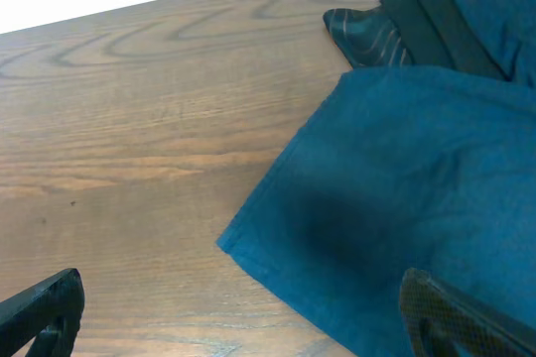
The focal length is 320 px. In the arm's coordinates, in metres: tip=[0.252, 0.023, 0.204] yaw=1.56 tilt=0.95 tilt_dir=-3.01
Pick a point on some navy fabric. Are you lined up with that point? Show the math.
Navy fabric: pixel (411, 182)
Spot straight below the gripper: (285, 335)
Offset right in the image ~ 0.128 m
Offset up in the image ~ 0.129 m
Image right, in the arm's axes = (cos(yaw), sin(yaw)) = (cos(1.56), sin(1.56)) = (0.011, 1.000)
Image up, in the arm's axes = (-sin(yaw), cos(yaw)) = (-1.000, 0.011)
Move = offset right * image right + offset up * image up = 0.128 * (0.011, 1.000) + 0.129 * (-1.000, 0.011) = (-0.128, 0.129) m
Target = tip + move = (0.252, 0.023) + (-0.128, 0.129) = (0.124, 0.152) m
Length of the move = sqrt((-0.128)**2 + 0.129**2) = 0.182 m
Lined up (within 0.02 m)? 0.182 >= 0.02, so no
